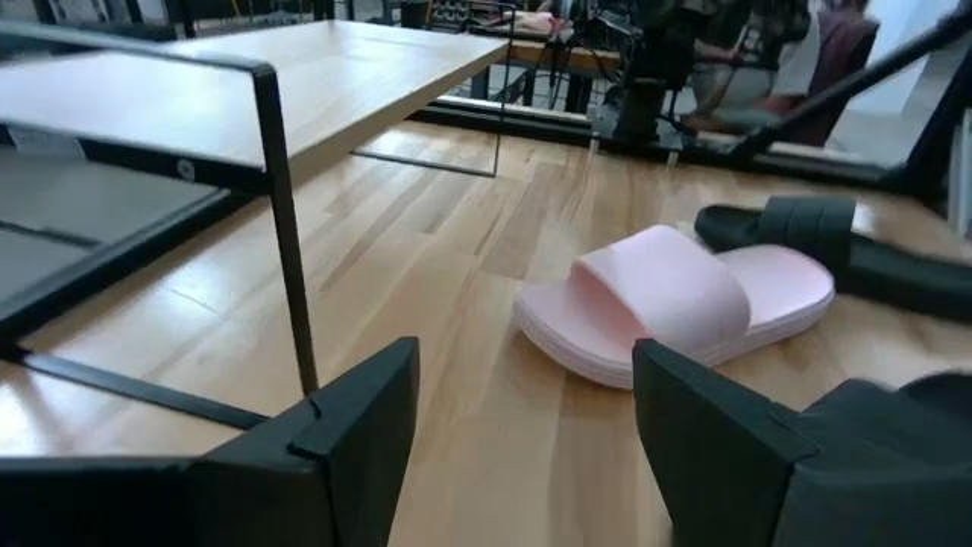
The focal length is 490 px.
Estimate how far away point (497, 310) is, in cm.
36.2
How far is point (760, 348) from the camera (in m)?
0.348
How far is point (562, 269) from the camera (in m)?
0.419
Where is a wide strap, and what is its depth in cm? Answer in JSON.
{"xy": [670, 281], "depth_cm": 30.4}
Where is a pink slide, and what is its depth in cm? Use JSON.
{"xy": [717, 304], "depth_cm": 29.7}
